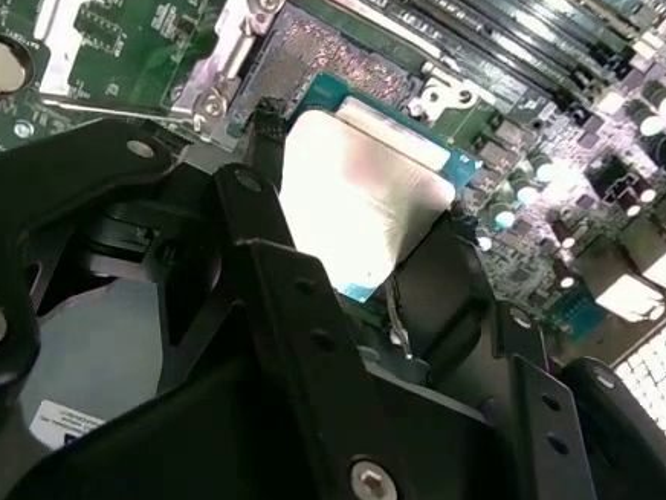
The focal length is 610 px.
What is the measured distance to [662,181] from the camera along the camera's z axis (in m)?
0.252

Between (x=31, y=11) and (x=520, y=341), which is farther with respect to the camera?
(x=31, y=11)

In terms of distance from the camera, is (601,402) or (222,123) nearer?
(601,402)

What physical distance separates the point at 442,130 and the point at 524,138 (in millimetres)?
33

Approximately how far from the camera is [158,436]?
64mm

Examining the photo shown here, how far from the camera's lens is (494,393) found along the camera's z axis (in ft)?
0.325

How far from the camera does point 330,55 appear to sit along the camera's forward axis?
0.220m

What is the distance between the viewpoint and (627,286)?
0.249m

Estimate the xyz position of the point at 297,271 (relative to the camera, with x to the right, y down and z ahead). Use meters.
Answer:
(-0.005, 0.003, 0.088)

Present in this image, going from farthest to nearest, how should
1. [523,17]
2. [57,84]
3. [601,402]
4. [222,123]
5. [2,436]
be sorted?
[222,123] > [523,17] > [57,84] > [601,402] > [2,436]

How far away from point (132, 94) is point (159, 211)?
0.154m

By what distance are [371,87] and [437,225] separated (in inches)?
3.71

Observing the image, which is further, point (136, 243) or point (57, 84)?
point (57, 84)

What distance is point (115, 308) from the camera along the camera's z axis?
0.744ft

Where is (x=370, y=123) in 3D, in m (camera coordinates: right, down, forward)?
(0.008, -0.029, 0.137)

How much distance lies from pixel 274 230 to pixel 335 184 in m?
0.049

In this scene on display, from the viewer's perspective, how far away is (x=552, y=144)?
0.245 m

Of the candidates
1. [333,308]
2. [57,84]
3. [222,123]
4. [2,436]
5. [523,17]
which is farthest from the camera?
[222,123]

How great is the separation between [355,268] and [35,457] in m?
0.107

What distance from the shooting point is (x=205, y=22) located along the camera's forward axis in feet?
0.712

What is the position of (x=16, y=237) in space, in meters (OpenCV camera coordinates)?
(-0.039, -0.001, 0.072)

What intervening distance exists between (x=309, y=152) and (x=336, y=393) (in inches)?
3.11

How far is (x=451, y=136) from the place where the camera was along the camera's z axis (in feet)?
0.798
